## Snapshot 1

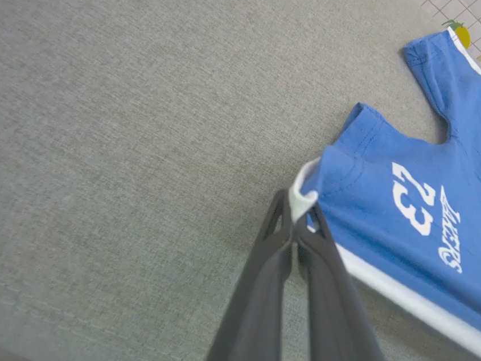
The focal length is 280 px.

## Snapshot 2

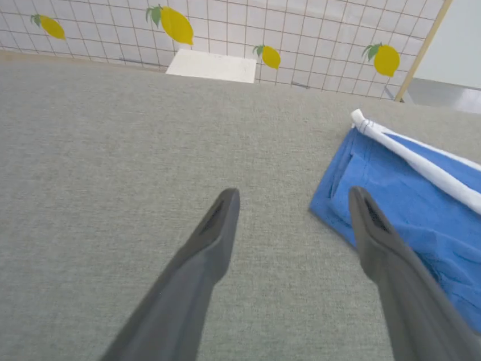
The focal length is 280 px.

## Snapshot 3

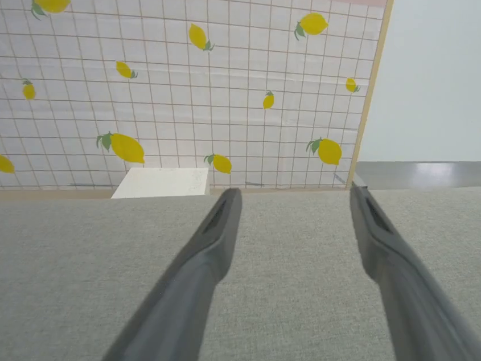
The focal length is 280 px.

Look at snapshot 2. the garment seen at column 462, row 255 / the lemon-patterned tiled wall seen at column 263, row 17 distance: 29 in.
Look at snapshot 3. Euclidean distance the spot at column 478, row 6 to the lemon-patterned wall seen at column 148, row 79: 42 in.
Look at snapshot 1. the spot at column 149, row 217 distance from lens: 6 in.
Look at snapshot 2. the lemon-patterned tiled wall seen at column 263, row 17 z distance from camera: 28 in.
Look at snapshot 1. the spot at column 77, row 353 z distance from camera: 5 in.
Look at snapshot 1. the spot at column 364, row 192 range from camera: 5 in.
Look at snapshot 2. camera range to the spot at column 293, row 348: 6 in.
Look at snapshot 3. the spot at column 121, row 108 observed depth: 30 in.
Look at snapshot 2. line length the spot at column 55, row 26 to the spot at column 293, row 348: 38 in.
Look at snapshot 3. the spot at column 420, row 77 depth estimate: 36 in.
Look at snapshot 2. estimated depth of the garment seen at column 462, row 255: 6 in.
